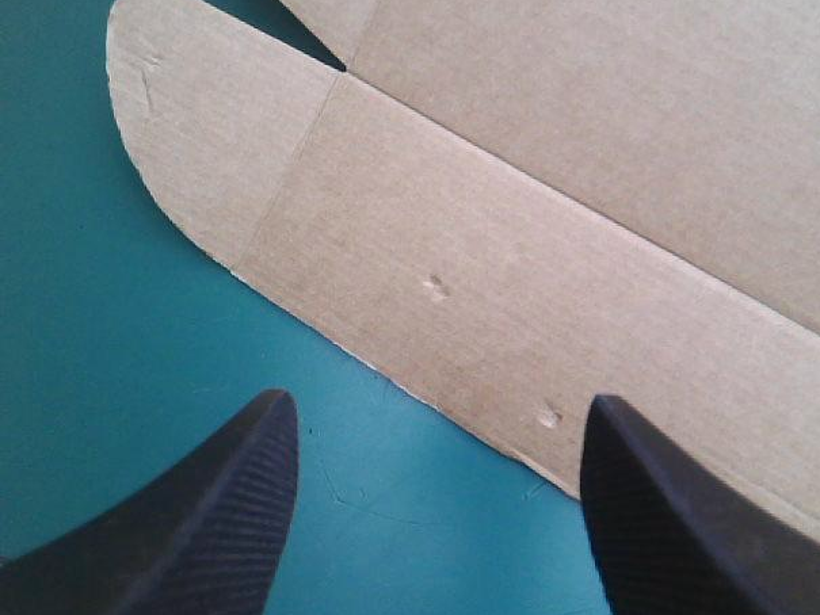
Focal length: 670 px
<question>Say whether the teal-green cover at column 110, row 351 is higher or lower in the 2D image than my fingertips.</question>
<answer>higher</answer>
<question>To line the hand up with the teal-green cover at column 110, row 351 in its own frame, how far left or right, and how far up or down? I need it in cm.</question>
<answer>left: 14.1 cm; down: 6.5 cm</answer>
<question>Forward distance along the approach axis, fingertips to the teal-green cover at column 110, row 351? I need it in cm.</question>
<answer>around 15.5 cm</answer>
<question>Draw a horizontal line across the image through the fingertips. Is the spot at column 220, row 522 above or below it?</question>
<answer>below</answer>
